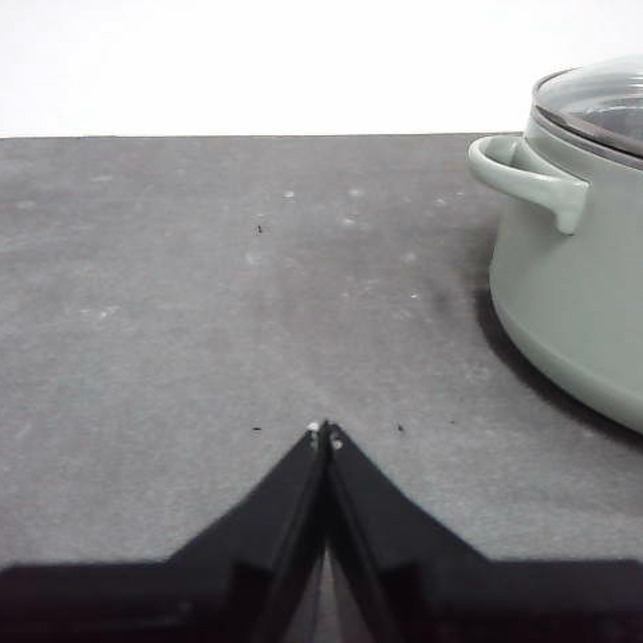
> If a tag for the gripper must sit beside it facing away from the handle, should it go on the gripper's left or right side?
left
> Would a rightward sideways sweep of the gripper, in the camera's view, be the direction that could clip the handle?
yes
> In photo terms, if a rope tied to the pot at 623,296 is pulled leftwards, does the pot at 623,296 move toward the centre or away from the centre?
toward the centre
